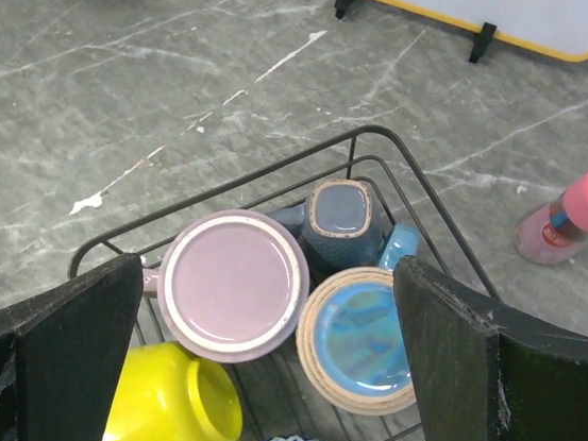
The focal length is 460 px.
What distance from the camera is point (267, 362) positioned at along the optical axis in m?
0.393

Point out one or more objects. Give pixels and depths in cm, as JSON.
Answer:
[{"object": "yellow bowl", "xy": [168, 406], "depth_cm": 27.2}, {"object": "lilac mug", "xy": [231, 283], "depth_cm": 30.8}, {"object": "dark blue cup", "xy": [339, 220], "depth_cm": 31.3}, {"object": "beige-rimmed blue cup", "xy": [357, 340], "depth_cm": 26.9}]

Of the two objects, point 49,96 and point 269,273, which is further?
point 49,96

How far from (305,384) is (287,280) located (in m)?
0.128

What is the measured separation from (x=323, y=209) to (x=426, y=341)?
0.671ft

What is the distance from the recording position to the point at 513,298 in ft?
1.332

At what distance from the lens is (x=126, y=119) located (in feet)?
1.552

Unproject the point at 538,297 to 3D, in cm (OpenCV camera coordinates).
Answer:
(21.3, 6.6, 40.5)

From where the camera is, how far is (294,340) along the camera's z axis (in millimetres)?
399

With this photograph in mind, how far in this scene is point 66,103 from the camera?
48.2 cm

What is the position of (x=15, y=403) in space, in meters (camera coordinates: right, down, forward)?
(-0.049, 0.032, 0.081)

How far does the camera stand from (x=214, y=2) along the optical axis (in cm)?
51.6

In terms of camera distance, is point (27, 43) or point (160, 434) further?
point (27, 43)

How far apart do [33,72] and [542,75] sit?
21.42 inches

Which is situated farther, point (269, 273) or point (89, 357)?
point (269, 273)

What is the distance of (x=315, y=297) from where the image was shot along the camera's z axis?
10.94 inches

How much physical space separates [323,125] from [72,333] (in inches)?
15.30

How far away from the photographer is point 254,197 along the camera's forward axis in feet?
1.451
